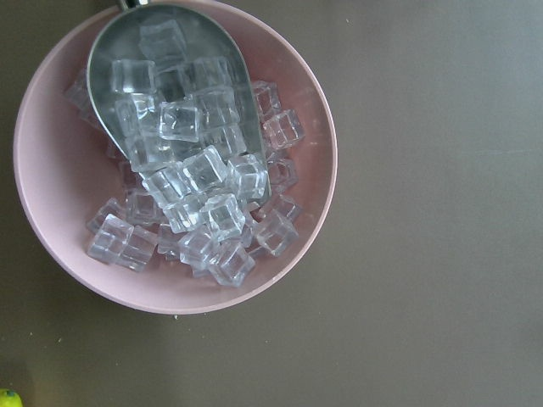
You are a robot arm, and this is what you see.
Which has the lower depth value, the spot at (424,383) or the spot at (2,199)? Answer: The spot at (2,199).
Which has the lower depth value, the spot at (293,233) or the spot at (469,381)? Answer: The spot at (293,233).
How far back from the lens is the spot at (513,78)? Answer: ~0.373 m.
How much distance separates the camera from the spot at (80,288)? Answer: ~0.334 m.
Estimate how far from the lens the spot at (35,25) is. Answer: ~0.321 m.
